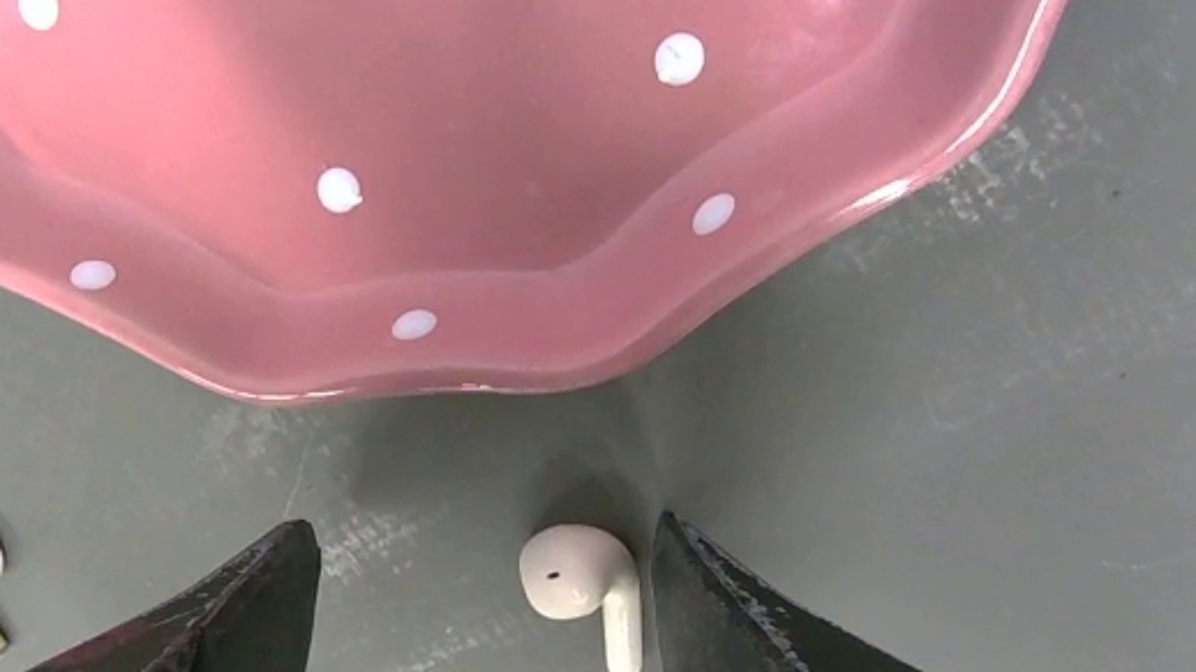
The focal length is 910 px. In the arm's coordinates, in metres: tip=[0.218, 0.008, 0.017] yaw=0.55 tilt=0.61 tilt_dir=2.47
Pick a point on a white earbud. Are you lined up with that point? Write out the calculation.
White earbud: at (578, 571)
Going straight down, the gripper lands at: (495, 521)
Gap right in the image: about 0.016 m
Gap up in the image: about -0.003 m
Image right, in the arm's axes = (cos(yaw), sin(yaw)) = (cos(0.55), sin(0.55)) = (0.853, 0.523)
Image up, in the arm's axes = (-sin(yaw), cos(yaw)) = (-0.523, 0.853)
Move = gap right * image right + gap up * image up = 0.016 * (0.853, 0.523) + (-0.003) * (-0.523, 0.853) = (0.015, 0.006) m
Target = tip + move = (0.218, 0.008) + (0.015, 0.006) = (0.233, 0.014) m
Length of the move = sqrt(0.015^2 + 0.006^2) = 0.016 m
Lined up (within 0.02 m)? 0.016 < 0.02, so yes
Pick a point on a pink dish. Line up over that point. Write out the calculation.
Pink dish: at (319, 125)
Going straight down, the gripper lands at: (495, 521)
Gap right in the image: about -0.023 m
Gap up in the image: about 0.064 m
Image right, in the arm's axes = (cos(yaw), sin(yaw)) = (cos(0.55), sin(0.55)) = (0.853, 0.523)
Image up, in the arm's axes = (-sin(yaw), cos(yaw)) = (-0.523, 0.853)
Move = gap right * image right + gap up * image up = -0.023 * (0.853, 0.523) + 0.064 * (-0.523, 0.853) = (-0.053, 0.043) m
Target = tip + move = (0.218, 0.008) + (-0.053, 0.043) = (0.165, 0.051) m
Length of the move = sqrt((-0.053)^2 + 0.043^2) = 0.068 m
Lined up already (within 0.02 m)? 0.068 >= 0.02, so no
